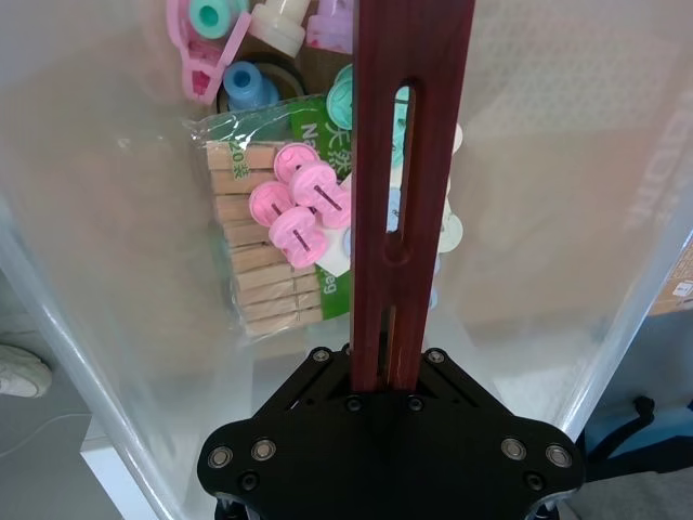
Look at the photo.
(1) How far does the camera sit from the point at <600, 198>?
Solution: 34.4 centimetres
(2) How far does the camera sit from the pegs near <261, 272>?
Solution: 26.3 centimetres
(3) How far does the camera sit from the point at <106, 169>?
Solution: 24.8 centimetres
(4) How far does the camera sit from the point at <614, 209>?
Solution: 35.4 centimetres
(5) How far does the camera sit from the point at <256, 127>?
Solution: 22.5 centimetres
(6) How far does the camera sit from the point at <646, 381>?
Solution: 145.3 centimetres
